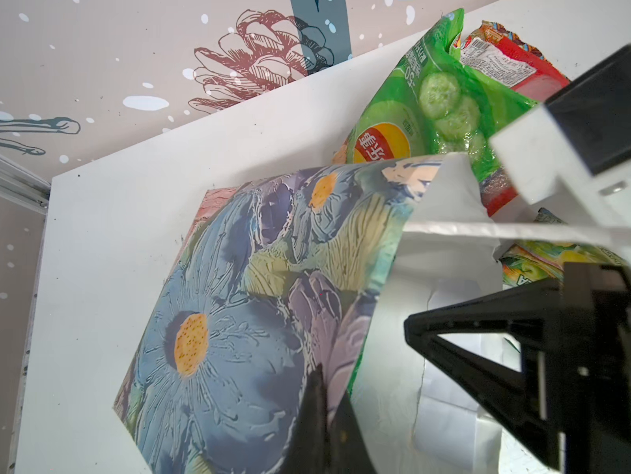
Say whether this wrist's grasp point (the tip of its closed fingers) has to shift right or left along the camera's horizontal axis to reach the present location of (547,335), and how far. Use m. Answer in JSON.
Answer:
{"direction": "right", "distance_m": 0.090}

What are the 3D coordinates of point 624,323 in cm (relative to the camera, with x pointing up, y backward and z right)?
(-3.1, -9.9, 11.9)

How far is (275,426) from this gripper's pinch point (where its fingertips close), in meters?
0.030

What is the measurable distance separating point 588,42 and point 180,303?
0.645 m

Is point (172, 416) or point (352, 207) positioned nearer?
point (352, 207)

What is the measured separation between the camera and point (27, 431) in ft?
1.138

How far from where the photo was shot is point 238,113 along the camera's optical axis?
18.66 inches

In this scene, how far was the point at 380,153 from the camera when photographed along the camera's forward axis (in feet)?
1.002

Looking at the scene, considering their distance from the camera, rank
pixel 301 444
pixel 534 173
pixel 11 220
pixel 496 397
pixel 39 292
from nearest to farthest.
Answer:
pixel 301 444, pixel 534 173, pixel 496 397, pixel 39 292, pixel 11 220

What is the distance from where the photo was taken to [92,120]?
0.454 metres

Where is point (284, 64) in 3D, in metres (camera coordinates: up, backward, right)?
(0.285, -0.467, -0.054)

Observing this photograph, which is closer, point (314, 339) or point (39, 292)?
point (314, 339)

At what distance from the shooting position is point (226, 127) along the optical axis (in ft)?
1.535

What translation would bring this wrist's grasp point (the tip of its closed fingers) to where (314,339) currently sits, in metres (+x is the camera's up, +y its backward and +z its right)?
(0.012, -0.009, -0.002)

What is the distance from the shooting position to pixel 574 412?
0.099m

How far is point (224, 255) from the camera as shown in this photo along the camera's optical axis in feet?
0.545

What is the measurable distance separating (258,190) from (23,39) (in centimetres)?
43.5

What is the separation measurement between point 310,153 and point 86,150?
1.364 ft

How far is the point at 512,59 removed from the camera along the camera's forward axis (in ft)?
1.151

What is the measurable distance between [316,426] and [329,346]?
0.093 feet

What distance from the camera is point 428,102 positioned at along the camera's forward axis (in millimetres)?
240

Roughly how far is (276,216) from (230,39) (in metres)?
0.397

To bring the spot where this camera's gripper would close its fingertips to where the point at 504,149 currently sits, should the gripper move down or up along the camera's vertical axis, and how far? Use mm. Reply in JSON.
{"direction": "up", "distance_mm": 82}

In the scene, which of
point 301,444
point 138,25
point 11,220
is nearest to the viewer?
point 301,444

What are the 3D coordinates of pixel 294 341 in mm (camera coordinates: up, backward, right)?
(-41, -113, -9)

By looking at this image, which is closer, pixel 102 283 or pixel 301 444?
pixel 301 444

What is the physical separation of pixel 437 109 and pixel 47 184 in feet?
2.232
